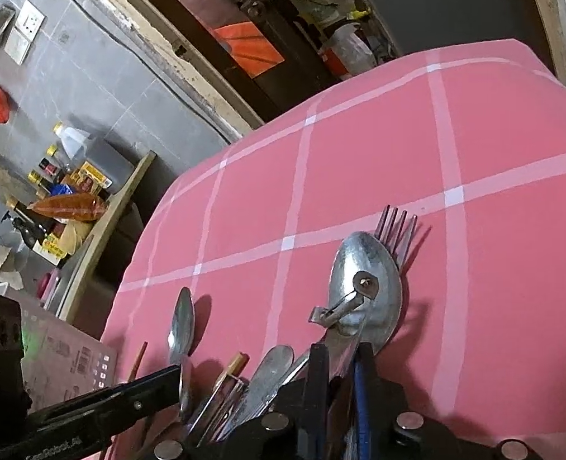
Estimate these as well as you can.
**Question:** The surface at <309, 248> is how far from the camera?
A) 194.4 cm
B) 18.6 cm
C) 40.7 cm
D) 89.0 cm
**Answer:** B)

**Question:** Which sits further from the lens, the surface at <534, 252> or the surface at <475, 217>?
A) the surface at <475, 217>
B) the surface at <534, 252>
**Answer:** A)

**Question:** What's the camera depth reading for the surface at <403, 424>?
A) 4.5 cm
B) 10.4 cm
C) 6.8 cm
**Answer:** C)

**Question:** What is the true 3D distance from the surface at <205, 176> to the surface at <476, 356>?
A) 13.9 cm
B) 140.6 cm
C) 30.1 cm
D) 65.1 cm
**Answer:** C)

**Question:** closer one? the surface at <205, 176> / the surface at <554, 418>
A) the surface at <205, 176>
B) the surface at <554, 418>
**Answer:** B)

